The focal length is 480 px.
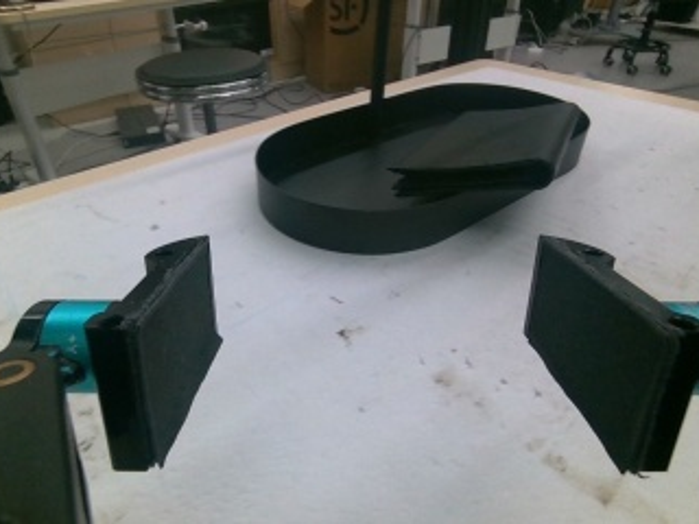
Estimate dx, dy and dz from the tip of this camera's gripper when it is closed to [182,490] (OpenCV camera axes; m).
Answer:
(-0.064, 0.073, 0.050)

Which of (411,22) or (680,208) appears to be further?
(411,22)

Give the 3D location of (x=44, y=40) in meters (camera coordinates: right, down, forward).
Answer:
(-1.097, -0.798, 1.647)

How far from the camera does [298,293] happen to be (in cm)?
25.2

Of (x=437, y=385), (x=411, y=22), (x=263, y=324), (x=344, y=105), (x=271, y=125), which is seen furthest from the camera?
(x=411, y=22)

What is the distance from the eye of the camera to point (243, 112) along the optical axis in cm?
234.5

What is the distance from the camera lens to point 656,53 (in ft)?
10.196

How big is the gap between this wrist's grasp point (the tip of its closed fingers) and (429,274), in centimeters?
15.9

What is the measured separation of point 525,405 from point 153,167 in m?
0.325

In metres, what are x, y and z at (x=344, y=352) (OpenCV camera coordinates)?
(-0.003, 0.042, 0.219)

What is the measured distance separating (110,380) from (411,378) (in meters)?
0.158

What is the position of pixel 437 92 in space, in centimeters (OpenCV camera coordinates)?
(8.4, -16.2, 45.6)

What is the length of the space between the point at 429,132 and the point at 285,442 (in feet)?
1.095

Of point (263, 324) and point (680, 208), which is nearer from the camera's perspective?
point (263, 324)

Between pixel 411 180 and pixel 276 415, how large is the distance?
16.5cm

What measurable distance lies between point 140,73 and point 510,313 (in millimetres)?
1087

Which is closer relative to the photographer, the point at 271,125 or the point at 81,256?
the point at 81,256

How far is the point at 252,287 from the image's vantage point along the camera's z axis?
25.6 centimetres

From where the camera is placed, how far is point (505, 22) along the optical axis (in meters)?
2.389

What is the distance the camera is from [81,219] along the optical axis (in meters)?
0.312

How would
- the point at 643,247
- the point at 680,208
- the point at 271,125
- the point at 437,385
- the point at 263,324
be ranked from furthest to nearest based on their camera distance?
the point at 271,125 → the point at 680,208 → the point at 643,247 → the point at 263,324 → the point at 437,385

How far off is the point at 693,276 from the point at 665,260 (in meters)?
0.016

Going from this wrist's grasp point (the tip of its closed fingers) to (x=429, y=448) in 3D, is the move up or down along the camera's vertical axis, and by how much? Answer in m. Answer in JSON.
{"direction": "down", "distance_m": 0.063}

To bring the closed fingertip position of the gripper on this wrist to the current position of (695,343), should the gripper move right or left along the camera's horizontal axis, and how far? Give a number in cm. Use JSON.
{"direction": "right", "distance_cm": 4.4}

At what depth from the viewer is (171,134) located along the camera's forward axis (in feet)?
6.529

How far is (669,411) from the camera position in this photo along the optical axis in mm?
72

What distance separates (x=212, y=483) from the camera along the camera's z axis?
16.6 cm
